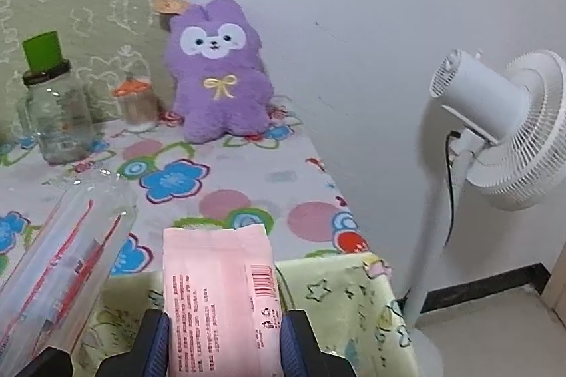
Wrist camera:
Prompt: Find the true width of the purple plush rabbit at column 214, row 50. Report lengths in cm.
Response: 12.3 centimeters

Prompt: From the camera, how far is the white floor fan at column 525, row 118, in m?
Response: 0.497 meters or so.

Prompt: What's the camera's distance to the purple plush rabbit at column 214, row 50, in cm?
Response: 52.5 centimeters, roughly.

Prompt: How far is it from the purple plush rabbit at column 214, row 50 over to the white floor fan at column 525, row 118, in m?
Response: roughly 0.487 meters

